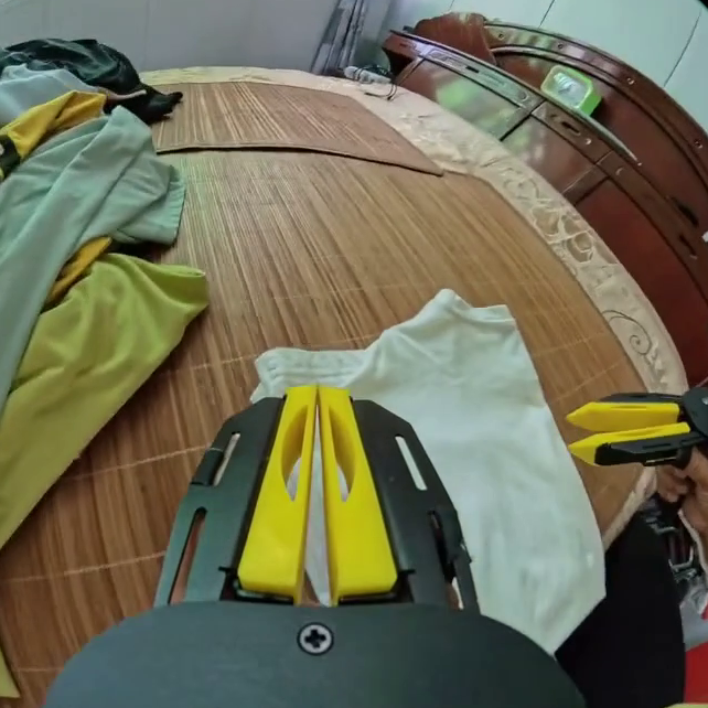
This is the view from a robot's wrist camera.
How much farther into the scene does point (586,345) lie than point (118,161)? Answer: Roughly 0.328 m.
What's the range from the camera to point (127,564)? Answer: Roughly 0.188 m.
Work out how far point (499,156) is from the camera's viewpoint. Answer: Roughly 1.129 m.
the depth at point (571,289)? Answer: Roughly 0.813 m.
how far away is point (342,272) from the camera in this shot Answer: Roughly 0.480 m.
